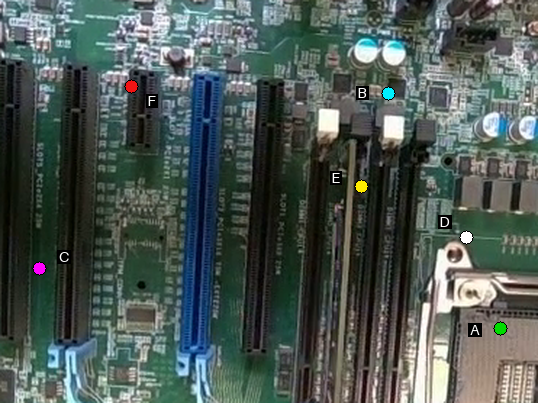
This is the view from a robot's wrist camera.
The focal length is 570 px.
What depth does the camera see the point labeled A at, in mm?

196 millimetres

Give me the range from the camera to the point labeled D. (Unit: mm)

199 millimetres

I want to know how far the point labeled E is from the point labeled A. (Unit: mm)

71 millimetres

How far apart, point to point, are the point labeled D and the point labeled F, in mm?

124 millimetres

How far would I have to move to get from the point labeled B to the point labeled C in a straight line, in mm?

132 millimetres

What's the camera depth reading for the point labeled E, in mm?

195 millimetres

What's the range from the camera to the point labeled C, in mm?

192 millimetres

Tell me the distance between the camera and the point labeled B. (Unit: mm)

198 millimetres

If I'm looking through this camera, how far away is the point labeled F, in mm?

187 millimetres

